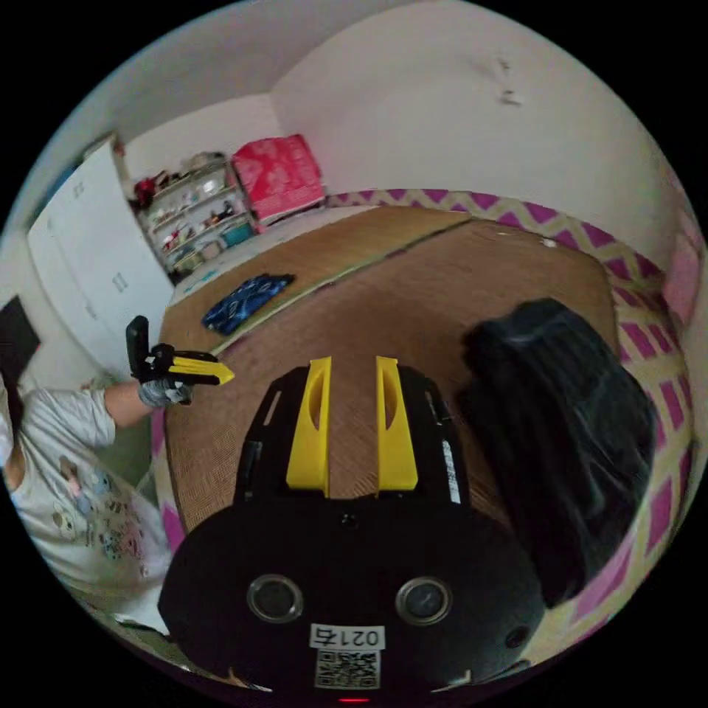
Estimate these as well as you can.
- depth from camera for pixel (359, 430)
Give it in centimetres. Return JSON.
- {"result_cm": 43.5}
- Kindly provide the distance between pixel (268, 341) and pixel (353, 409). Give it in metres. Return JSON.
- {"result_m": 0.423}
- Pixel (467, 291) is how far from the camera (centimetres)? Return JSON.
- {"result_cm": 69.1}
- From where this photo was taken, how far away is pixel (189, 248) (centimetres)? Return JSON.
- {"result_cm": 221.4}
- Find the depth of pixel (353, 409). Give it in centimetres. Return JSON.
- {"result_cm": 47.0}
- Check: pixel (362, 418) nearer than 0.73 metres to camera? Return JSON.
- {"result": true}
